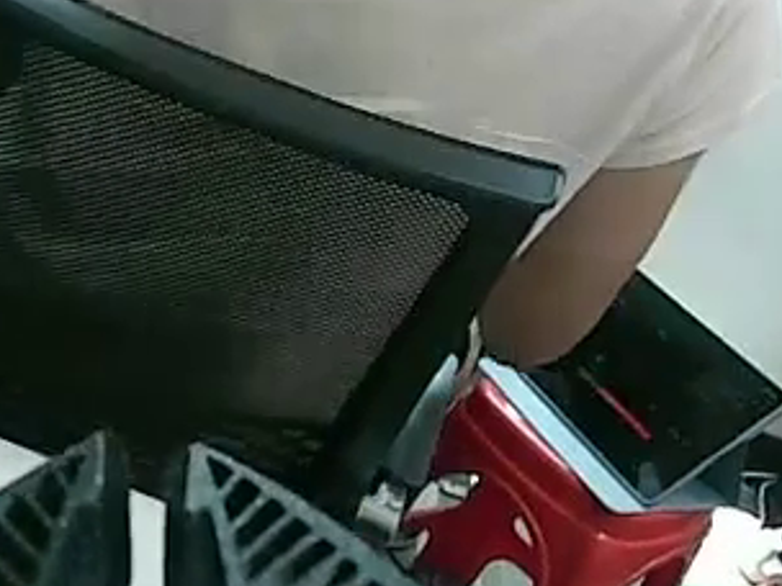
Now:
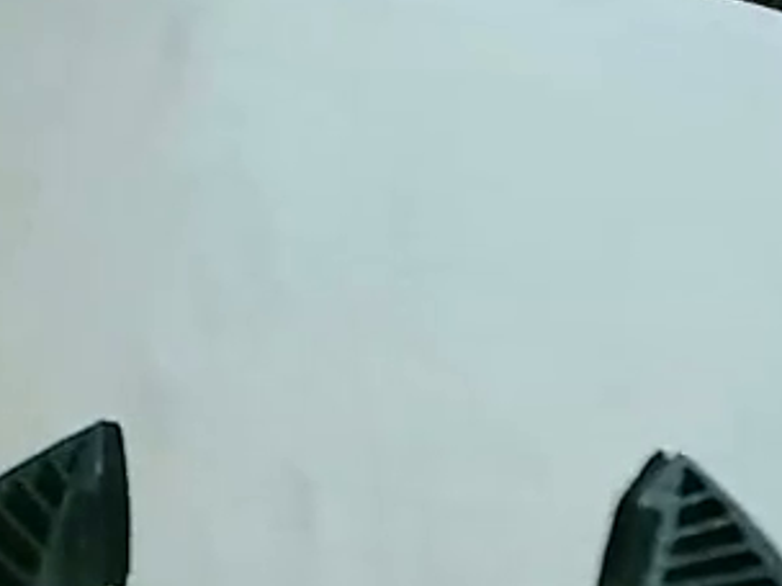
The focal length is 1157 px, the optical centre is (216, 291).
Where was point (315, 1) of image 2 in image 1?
out of view
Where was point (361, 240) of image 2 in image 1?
out of view
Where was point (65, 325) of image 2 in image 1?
out of view
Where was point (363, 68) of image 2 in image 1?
out of view
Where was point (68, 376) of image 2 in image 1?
out of view
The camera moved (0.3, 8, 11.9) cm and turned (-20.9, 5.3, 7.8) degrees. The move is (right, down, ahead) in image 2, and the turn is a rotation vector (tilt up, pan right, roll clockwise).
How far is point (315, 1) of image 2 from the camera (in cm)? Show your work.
In image 1: out of view, so can't triangulate
Depth by eye: about 41.4 cm
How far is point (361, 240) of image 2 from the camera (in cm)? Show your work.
In image 1: out of view, so can't triangulate
Depth by eye: about 34.2 cm
